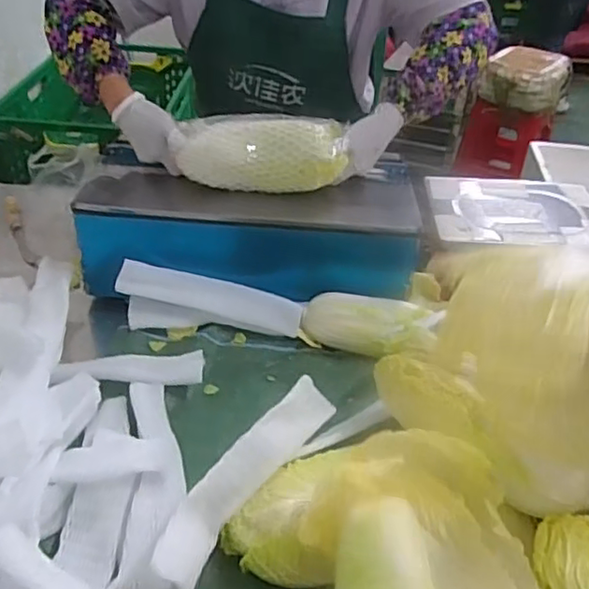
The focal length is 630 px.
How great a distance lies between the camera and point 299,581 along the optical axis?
1.926ft

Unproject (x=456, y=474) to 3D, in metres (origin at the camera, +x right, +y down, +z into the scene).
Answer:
(0.159, 0.176, 0.613)

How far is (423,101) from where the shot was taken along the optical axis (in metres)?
0.921

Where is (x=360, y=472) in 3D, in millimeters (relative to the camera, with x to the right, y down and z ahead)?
(61, 164, 577)

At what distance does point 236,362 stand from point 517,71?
2226mm

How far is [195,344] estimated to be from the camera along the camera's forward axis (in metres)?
0.876

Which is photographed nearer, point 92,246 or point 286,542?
point 286,542

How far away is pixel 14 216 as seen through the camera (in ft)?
3.501

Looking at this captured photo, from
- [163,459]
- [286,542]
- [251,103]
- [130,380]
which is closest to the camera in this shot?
[286,542]

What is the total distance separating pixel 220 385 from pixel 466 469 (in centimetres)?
34.2

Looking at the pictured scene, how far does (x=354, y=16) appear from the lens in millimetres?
1031

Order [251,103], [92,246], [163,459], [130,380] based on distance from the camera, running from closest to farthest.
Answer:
[163,459]
[130,380]
[92,246]
[251,103]

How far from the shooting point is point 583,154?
66.10 inches

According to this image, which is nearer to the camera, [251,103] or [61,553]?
[61,553]

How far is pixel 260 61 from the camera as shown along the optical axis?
1.075 m

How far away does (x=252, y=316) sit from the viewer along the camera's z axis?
35.06 inches

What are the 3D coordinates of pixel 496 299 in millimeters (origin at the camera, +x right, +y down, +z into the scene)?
(84, 2, 260)

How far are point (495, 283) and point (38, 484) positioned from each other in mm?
546

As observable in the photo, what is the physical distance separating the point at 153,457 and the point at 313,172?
16.97 inches

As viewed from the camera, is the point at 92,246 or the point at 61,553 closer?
the point at 61,553

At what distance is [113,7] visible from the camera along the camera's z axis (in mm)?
976

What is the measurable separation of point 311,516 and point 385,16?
817 mm

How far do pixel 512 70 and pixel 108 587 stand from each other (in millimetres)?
2565
